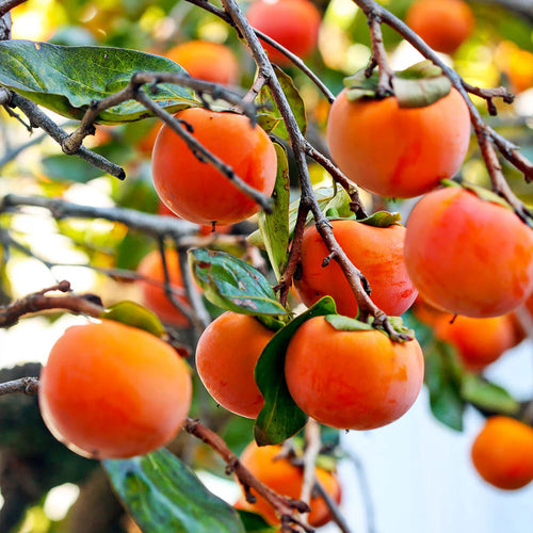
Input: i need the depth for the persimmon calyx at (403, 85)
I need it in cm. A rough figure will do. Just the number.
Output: 56
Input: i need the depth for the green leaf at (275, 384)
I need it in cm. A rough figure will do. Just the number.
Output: 61
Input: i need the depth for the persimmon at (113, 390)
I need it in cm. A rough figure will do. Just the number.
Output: 51
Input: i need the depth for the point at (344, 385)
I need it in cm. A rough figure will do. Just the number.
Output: 58
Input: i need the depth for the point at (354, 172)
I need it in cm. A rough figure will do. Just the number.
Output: 58
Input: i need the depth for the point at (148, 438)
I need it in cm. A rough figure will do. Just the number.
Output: 52
